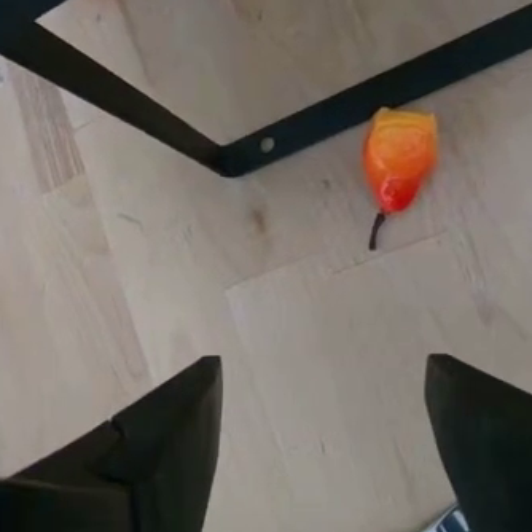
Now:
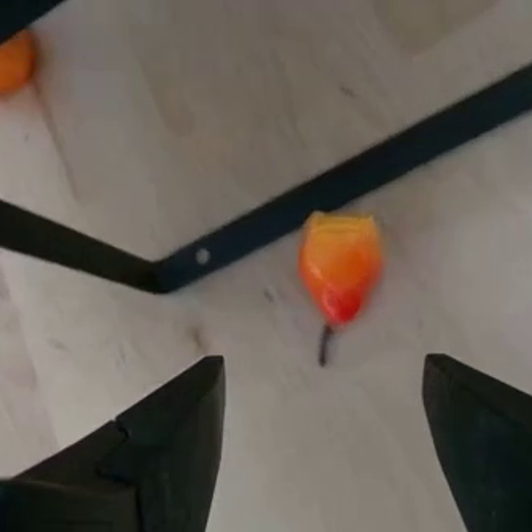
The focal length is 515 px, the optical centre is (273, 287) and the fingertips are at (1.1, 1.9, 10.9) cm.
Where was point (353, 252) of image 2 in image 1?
[414, 146]
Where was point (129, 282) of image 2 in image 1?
[205, 162]
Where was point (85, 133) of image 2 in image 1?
[157, 17]
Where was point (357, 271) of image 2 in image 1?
[415, 164]
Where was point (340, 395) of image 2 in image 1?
[386, 278]
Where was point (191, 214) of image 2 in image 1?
[259, 103]
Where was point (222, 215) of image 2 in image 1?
[289, 105]
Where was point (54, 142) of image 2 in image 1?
[127, 24]
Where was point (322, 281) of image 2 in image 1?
[383, 171]
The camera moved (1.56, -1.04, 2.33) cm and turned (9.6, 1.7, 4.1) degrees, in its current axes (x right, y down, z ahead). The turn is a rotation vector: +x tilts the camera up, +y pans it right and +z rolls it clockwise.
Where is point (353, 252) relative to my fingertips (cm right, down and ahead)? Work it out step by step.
Match in image 1: (414, 146)
Lens distortion: small
Corrected for the turn = (414, 146) rotated by (-9.6, -1.7, -4.1) degrees = (386, 227)
Disparity in x = 386 - 353 = 33 px
Pixels from centre = 386 - 273 = 113 px
Depth = (focal length · move right - pixels from centre · move ahead) / disparity = (515 · 1.56 - 113 · 2.33) / 33 = (803.4 - 263.29) / 33 = 540.11 / 33 = 16.4 cm
Right of the camera = (x - centre x) · depth / focal length = (353 - 273) · 16.4 / 515 = 2.5 cm
Down from the camera = (y - centre y) · depth / focal length = (252 - 287) · 16.4 / 515 = -1.1 cm
From the fingertips = (right, down, depth) - fingertips = (2.5, -1.1, 16.4) - (1.1, 1.9, 10.9) = (1.4, -3.0, 5.5) cm
If I closed now, would that point be between the fingertips? no
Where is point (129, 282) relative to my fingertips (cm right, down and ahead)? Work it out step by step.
Match in image 1: (205, 162)
Lens distortion: small
Corrected for the turn = (205, 162) rotated by (-9.6, -1.7, -4.1) degrees = (186, 256)
Disparity in x = 186 - 129 = 57 px
Pixels from centre = 186 - 273 = -87 px
Depth = (focal length · move right - pixels from centre · move ahead) / disparity = (515 · 1.56 - (-87) · 2.33) / 57 = (803.4 - (-202.71)) / 57 = 1006.11 / 57 = 17.7 cm
Right of the camera = (x - centre x) · depth / focal length = (129 - 273) · 17.7 / 515 = -4.9 cm
Down from the camera = (y - centre y) · depth / focal length = (282 - 287) · 17.7 / 515 = -0.2 cm
From the fingertips = (right, down, depth) - fingertips = (-4.9, -0.2, 17.7) - (1.1, 1.9, 10.9) = (-6.0, -2.1, 6.8) cm
If I closed now, would that point be between the fingertips? no
